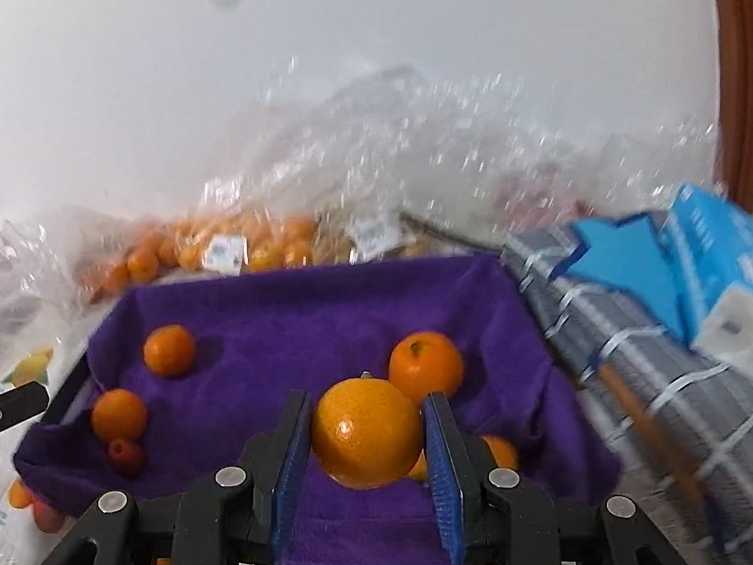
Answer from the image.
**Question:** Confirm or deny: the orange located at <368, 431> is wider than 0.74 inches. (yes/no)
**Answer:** yes

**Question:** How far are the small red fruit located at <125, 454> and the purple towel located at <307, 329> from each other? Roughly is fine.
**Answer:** 6 inches

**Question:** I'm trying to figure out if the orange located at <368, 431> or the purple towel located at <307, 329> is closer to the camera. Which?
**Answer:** the orange

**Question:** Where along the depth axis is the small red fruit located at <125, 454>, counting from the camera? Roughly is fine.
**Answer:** 8 inches

